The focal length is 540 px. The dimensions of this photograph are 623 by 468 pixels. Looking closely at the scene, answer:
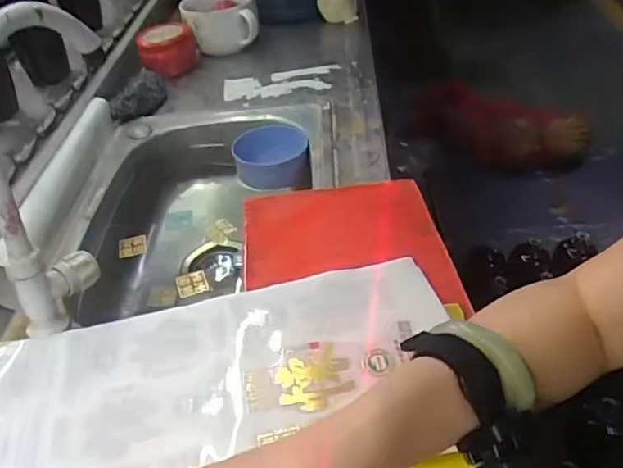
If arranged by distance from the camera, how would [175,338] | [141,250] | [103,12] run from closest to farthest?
[175,338]
[141,250]
[103,12]

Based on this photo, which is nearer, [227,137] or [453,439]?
[453,439]

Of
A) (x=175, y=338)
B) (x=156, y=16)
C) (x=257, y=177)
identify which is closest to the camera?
(x=175, y=338)

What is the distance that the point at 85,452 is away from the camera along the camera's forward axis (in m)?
0.43

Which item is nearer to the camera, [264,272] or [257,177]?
[264,272]

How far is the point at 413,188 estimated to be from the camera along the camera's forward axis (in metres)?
0.67

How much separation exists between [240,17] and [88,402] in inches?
29.79

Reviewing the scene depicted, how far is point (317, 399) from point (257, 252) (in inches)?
8.27

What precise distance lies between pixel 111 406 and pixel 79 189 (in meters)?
0.37

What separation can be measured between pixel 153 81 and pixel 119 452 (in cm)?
66.3

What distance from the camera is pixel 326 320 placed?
0.51 metres

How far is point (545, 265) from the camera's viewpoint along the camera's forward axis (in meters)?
1.19

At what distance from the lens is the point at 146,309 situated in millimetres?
717

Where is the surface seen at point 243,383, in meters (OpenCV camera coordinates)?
(-0.058, 0.127, 0.460)

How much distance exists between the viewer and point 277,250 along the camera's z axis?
60.7 cm

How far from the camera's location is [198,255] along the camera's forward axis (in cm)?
73.7

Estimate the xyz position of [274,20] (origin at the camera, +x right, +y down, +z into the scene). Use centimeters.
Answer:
(-7.7, -44.5, 111.8)

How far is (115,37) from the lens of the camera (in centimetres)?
108.1

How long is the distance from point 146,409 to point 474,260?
89.8 cm

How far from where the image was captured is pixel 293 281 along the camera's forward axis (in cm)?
54.9

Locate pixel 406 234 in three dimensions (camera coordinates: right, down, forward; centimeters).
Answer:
(10.4, 0.0, 59.9)

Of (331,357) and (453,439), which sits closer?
(453,439)

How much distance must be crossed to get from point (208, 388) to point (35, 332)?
0.21 metres
